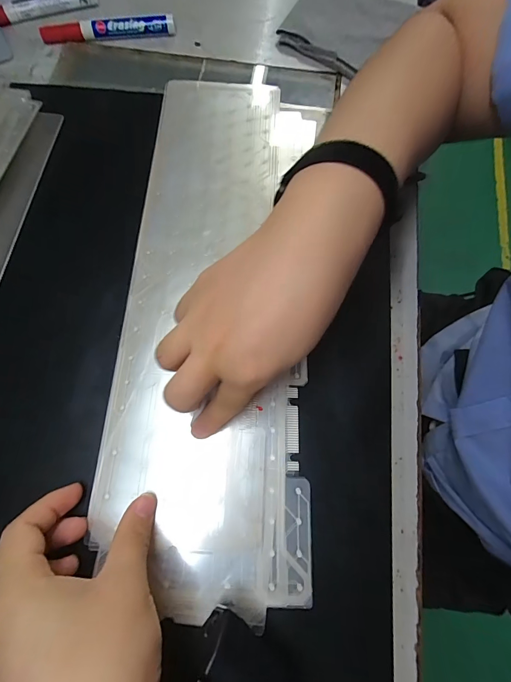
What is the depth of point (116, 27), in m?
0.356
